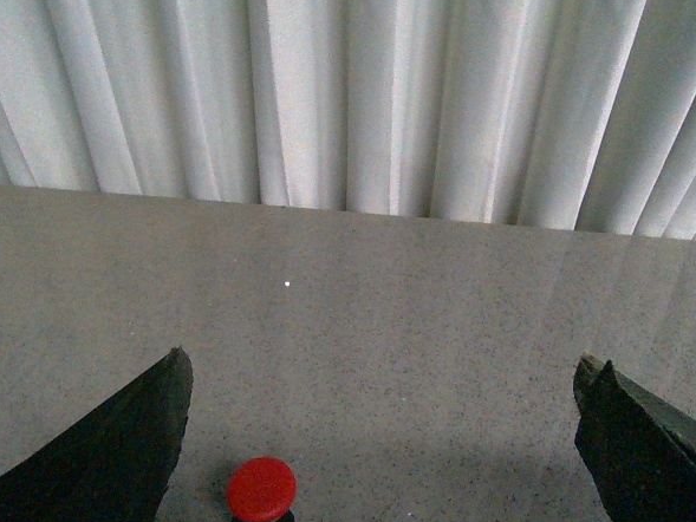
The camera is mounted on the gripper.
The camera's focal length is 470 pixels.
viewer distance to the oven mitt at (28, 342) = not in this picture
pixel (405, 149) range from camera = 667 millimeters
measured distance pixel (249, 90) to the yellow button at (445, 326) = not in this picture
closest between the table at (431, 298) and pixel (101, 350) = pixel (101, 350)
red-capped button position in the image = (262, 491)
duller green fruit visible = no
